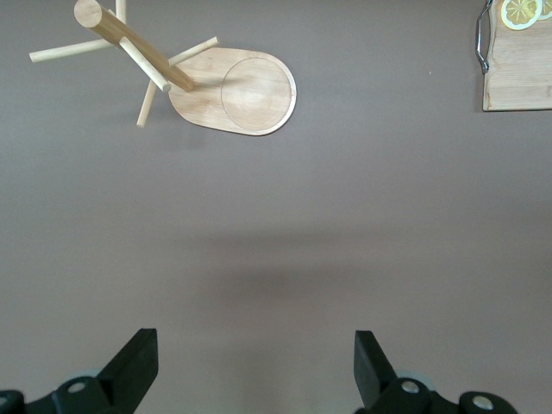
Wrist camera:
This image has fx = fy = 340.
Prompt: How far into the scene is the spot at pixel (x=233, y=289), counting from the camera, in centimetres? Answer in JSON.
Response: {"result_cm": 62.5}

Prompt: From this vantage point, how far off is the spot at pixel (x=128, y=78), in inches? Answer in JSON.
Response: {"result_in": 22.5}

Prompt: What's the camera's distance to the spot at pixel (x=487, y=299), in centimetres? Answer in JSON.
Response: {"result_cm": 61.4}

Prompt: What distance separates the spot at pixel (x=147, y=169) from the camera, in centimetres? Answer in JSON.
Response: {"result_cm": 59.5}

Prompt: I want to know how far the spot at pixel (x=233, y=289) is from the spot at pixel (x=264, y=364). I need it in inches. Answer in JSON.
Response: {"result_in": 6.4}

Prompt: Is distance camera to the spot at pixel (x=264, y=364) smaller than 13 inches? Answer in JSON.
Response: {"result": false}

